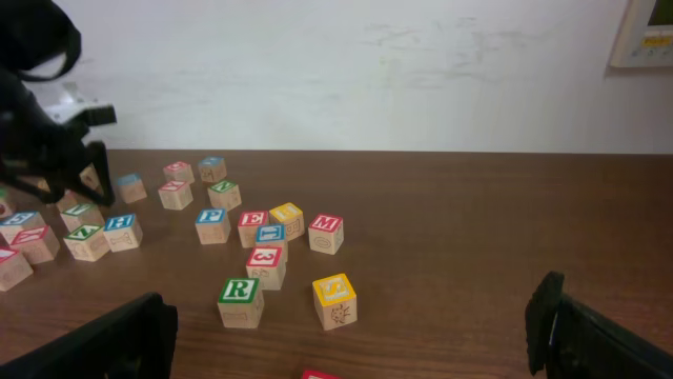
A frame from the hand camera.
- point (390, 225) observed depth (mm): 423
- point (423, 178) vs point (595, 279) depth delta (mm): 198
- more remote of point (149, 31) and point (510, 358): point (149, 31)
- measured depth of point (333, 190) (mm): 507
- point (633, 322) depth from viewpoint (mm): 286
